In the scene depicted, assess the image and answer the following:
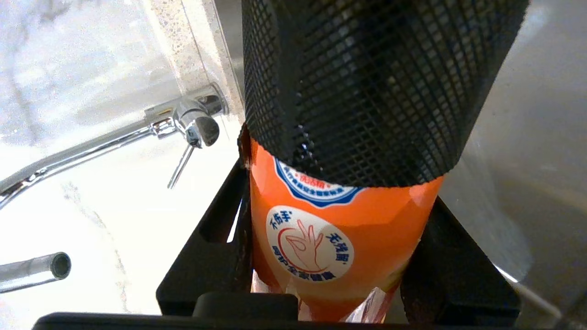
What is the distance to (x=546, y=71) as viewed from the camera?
0.26 meters

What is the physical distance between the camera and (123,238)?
556 millimetres

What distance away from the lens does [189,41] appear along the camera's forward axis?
1.393 feet

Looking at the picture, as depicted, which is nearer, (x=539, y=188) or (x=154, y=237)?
(x=539, y=188)

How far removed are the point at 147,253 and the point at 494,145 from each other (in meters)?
0.61

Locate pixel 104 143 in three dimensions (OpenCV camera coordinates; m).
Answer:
(-0.230, -0.031, 0.357)

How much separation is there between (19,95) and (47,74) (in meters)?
0.05

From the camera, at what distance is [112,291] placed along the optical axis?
613 mm

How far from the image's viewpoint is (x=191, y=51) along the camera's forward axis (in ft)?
1.41

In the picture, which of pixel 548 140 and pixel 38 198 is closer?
pixel 548 140

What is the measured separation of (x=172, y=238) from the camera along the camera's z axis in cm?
59.4

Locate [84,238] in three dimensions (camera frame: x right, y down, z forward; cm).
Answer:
(-37.6, 12.2, 52.6)

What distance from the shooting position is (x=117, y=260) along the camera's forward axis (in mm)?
576

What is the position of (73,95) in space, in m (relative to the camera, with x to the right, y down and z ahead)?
(-0.309, -0.104, 0.412)

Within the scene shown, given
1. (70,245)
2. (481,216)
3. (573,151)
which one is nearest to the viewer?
(573,151)

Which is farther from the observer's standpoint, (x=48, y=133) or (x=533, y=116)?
(x=48, y=133)

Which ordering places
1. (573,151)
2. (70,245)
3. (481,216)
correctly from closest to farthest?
(573,151) < (481,216) < (70,245)

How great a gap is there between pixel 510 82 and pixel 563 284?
0.24m

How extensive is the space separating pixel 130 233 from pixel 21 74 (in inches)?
11.90

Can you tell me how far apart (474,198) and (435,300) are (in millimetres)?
354

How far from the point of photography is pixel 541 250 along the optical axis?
1.109 feet

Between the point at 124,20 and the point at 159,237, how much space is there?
385 mm

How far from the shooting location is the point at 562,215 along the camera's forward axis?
0.30m
